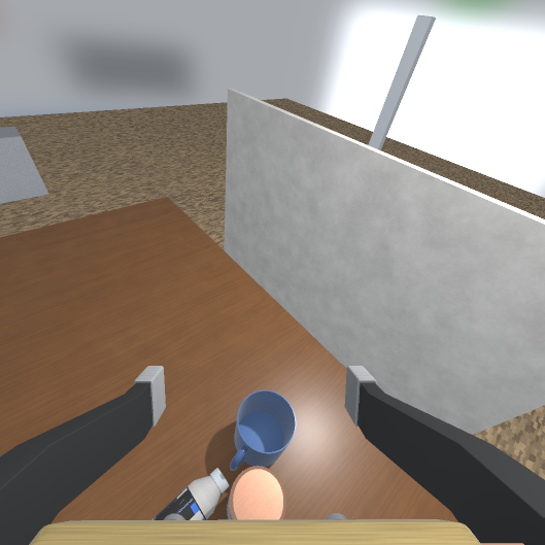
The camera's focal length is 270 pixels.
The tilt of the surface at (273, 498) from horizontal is 0°.
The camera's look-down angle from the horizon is 42°.
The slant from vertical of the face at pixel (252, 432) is 90°.
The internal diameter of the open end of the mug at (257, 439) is 0.08 metres.
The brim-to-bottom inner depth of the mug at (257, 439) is 0.09 metres.
